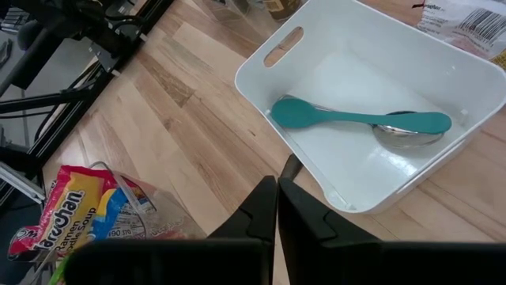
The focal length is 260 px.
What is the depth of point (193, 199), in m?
0.355
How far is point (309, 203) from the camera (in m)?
0.077
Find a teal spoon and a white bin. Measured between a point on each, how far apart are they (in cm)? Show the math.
Teal spoon: at (294, 113), depth ≈ 30.4 cm
White bin: at (364, 66), depth ≈ 29.6 cm
Difference across the image ≈ 9.7 cm
Depth difference = 30.4 - 29.6 = 0.8 cm
Distance = √(difference across the image² + depth difference²) = √(9.7² + 0.8²) = 9.7 cm
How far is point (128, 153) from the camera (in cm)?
47.4
